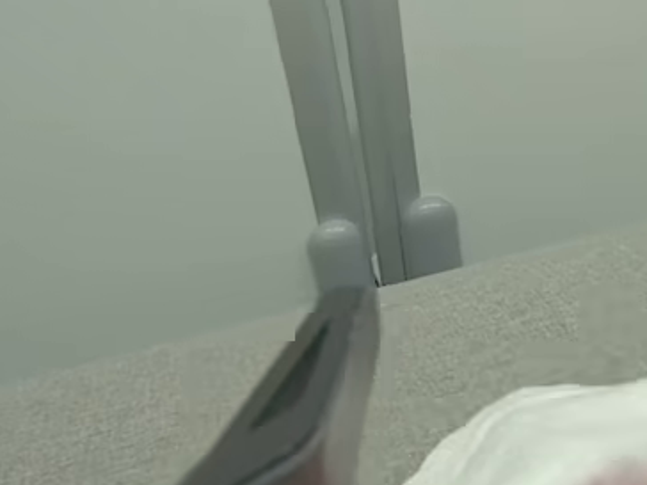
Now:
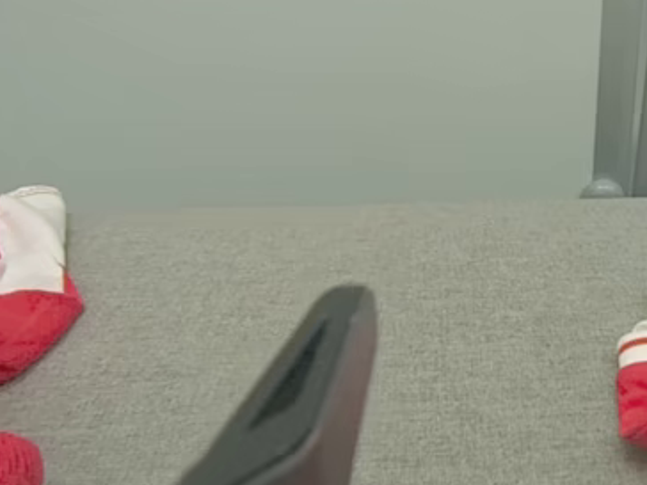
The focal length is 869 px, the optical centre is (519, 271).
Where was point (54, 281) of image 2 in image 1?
out of view
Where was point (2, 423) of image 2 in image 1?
out of view
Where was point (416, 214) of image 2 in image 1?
out of view
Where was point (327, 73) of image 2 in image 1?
out of view
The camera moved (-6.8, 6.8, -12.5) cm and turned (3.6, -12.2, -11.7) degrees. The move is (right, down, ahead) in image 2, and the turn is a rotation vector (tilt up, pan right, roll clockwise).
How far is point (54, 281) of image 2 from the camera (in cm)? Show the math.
Match in image 1: out of view, so can't triangulate
Depth ≈ 33.6 cm
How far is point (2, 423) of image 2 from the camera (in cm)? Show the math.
Match in image 1: out of view, so can't triangulate
Depth ≈ 27.8 cm
